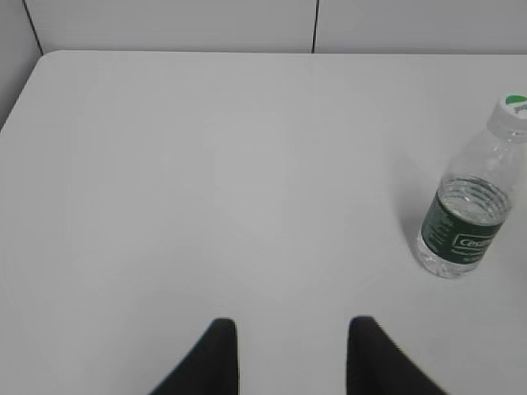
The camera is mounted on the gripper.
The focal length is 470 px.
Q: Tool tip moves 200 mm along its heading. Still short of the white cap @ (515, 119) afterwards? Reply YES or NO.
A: YES
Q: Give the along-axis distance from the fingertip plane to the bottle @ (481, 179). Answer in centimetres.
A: about 26.5 cm
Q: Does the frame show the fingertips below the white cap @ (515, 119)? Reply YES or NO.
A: YES
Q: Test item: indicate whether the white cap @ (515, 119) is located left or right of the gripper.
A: right
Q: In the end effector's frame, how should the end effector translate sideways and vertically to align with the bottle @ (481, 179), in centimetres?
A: right by 15.4 cm / down by 3.4 cm
